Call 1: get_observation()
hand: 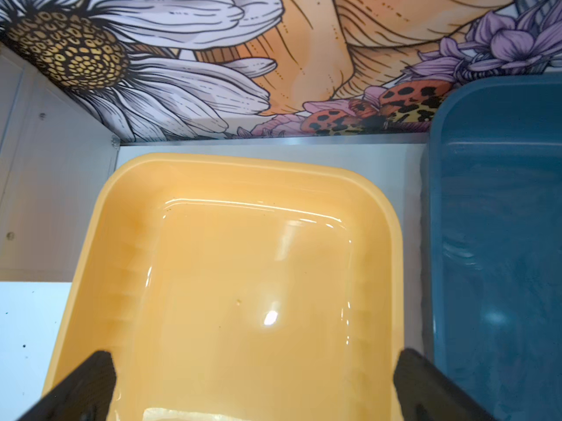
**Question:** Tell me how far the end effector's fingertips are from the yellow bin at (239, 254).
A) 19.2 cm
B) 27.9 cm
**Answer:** A) 19.2 cm

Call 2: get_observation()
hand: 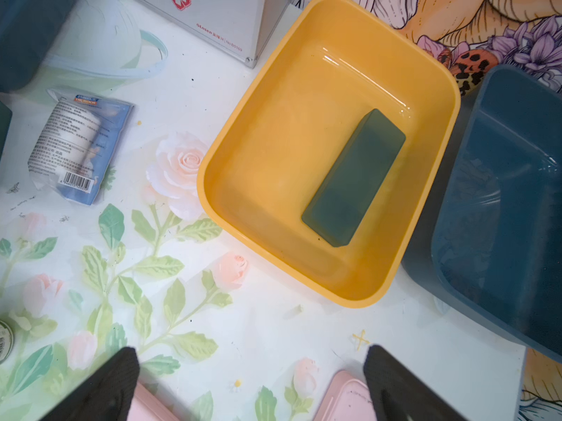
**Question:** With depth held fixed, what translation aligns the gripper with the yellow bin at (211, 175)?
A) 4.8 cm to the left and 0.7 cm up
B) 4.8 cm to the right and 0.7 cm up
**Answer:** A) 4.8 cm to the left and 0.7 cm up

